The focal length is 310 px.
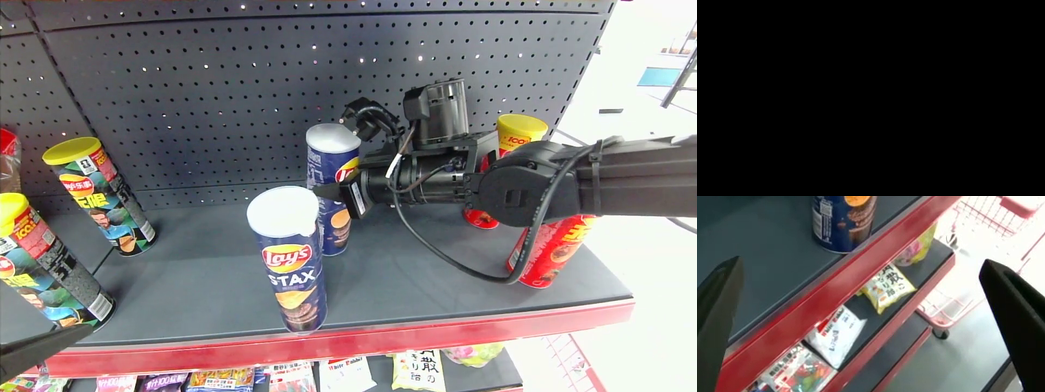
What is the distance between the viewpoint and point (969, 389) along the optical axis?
130.3 centimetres

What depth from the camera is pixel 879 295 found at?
31.06 inches

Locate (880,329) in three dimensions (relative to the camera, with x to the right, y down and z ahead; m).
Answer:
(0.021, 0.087, 0.769)

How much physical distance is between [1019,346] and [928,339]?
1288mm

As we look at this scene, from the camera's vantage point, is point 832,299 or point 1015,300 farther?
point 832,299

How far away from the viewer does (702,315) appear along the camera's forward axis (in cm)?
8.7

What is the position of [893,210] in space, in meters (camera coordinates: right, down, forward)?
(0.027, -0.103, 0.379)

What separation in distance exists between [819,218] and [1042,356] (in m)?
0.250

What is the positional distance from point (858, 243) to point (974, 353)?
1196 mm

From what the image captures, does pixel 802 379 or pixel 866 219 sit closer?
pixel 866 219

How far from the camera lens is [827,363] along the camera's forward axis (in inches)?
27.05

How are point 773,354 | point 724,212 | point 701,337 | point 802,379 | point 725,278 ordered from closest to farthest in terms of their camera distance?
point 701,337 < point 725,278 < point 773,354 < point 724,212 < point 802,379

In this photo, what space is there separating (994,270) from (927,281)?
76.8 centimetres

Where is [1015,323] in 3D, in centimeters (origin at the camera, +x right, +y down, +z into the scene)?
(4.8, 1.0, 10.7)

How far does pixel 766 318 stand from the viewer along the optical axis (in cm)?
27.4

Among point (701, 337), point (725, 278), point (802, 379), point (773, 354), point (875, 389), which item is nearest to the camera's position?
point (701, 337)

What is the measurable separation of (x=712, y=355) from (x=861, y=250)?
260 millimetres

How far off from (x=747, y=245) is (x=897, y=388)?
1025mm

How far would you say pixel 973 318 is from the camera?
1.471m

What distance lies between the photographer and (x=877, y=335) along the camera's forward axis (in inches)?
30.06

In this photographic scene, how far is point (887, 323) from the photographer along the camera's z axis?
2.569ft

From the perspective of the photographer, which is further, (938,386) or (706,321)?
(938,386)

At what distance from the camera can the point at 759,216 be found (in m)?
0.350
